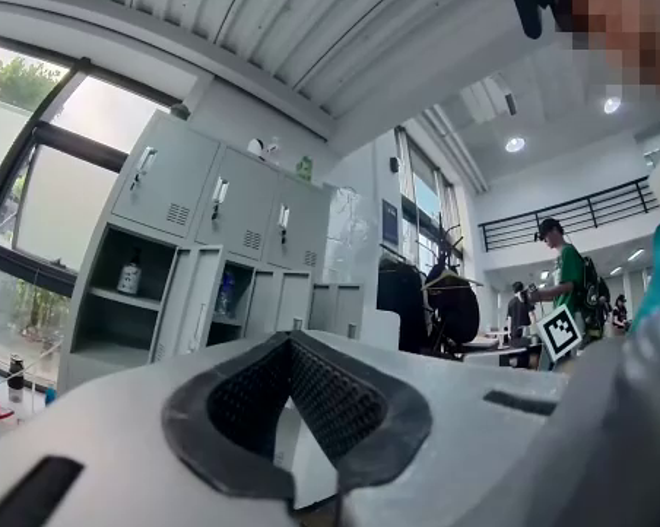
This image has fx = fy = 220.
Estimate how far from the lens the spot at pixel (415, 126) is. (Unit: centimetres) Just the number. 385.7
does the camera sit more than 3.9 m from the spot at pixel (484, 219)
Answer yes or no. yes
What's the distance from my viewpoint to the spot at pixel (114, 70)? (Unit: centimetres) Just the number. 75.8
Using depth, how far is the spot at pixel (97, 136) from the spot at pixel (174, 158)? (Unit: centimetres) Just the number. 109.4
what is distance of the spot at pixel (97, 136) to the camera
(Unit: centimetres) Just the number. 80.7
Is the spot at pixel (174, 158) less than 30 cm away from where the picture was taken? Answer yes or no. no
